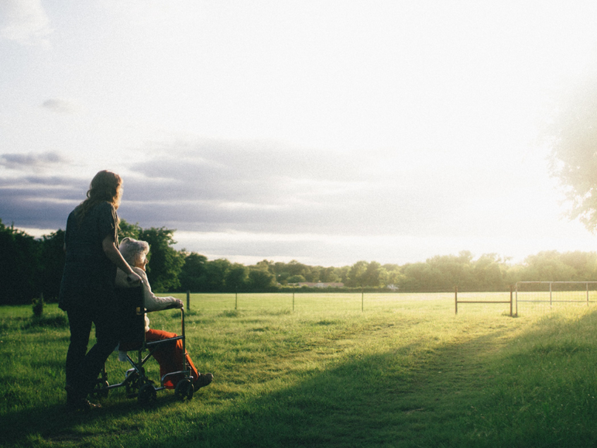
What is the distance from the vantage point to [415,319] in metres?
16.3

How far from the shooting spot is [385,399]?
18.2 ft

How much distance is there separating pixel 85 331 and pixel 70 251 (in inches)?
34.1

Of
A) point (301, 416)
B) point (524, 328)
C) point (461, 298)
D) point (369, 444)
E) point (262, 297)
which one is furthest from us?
point (262, 297)

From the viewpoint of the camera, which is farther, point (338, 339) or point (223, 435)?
point (338, 339)

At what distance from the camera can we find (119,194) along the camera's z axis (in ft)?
16.4

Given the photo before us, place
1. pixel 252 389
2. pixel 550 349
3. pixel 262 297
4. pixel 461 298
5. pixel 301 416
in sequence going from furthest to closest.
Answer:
pixel 262 297 → pixel 461 298 → pixel 550 349 → pixel 252 389 → pixel 301 416

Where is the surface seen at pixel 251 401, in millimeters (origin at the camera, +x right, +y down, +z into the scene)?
(-561, 2111, 5179)

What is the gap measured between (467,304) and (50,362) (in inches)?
1156

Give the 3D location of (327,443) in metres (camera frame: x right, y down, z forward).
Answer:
(0.27, 2.02, 3.98)

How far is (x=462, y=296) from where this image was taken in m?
46.5

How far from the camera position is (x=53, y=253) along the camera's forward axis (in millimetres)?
37729

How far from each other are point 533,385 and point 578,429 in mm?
1744

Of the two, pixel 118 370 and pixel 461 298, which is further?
pixel 461 298

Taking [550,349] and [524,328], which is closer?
[550,349]

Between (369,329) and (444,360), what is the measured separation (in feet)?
16.5

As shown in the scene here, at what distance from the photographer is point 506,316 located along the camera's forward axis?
17.7 meters

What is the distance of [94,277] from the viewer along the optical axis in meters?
4.60

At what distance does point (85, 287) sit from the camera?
4555mm

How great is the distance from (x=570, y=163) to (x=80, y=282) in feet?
62.3

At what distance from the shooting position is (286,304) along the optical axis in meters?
39.7

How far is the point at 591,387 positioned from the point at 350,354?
14.0 ft

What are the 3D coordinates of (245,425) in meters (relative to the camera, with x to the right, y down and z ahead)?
(-0.52, 1.99, 4.30)
